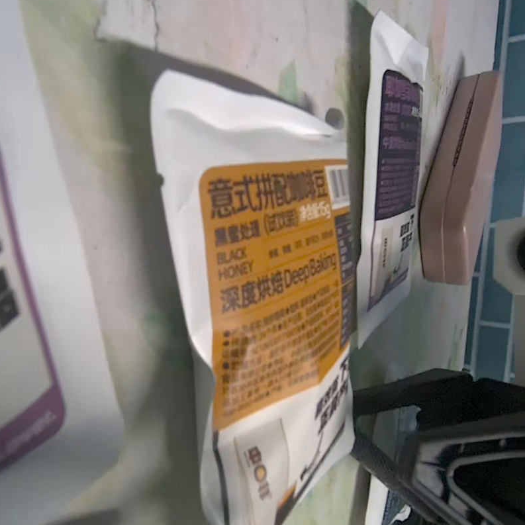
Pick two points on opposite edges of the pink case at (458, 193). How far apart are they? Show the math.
Actual size: about 15.8 cm
Edges: (435, 281), (492, 72)
Size in pixels = sqrt((492 - 435)^2 + (281 - 72)^2) = 217 px
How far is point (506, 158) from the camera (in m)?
0.569
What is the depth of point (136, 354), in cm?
9.3
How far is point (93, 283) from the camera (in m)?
0.082
